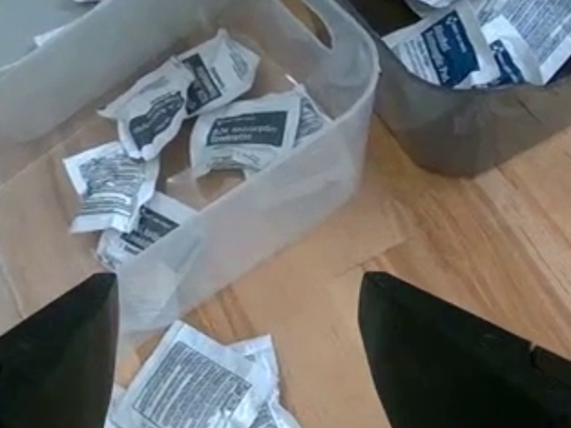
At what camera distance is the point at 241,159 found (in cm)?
27.1

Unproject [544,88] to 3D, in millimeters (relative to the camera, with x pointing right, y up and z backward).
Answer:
(86, 43, -215)

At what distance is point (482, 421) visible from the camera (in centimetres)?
7.5

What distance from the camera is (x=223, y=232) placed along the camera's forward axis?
8.55 inches

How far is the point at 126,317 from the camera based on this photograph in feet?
0.77

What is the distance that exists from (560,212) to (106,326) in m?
0.21

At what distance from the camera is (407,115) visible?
0.24 meters

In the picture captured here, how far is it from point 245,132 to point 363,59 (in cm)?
8.2

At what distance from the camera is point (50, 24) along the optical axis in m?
0.34

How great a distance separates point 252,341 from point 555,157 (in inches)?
5.73

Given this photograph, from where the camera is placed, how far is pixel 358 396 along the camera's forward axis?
0.24 meters

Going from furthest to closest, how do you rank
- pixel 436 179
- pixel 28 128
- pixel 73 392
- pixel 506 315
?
pixel 28 128, pixel 436 179, pixel 506 315, pixel 73 392

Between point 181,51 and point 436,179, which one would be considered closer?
point 436,179

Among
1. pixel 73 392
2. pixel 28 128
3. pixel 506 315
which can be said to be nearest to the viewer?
pixel 73 392

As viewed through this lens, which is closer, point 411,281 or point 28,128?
point 411,281

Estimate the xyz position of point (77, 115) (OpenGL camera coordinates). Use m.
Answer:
(-0.112, 0.053, -0.305)

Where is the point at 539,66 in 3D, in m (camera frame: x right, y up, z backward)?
(0.105, 0.063, -0.268)

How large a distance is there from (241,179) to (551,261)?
129mm

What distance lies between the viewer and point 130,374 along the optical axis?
0.834ft

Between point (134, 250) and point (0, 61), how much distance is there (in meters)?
0.17

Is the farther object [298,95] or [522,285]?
[298,95]

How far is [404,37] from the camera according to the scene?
288 mm
